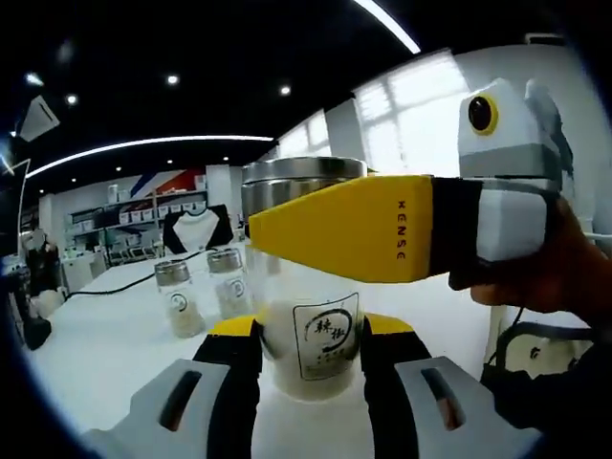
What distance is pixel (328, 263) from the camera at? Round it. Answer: 2 inches
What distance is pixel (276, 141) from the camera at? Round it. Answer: 170 inches
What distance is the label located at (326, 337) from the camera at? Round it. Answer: 3 inches
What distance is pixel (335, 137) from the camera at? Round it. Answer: 117 inches
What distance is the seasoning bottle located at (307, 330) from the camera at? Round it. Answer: 3 inches
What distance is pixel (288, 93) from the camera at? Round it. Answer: 107 inches
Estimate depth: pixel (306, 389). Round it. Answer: 3 inches
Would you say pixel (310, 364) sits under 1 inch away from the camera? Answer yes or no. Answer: no
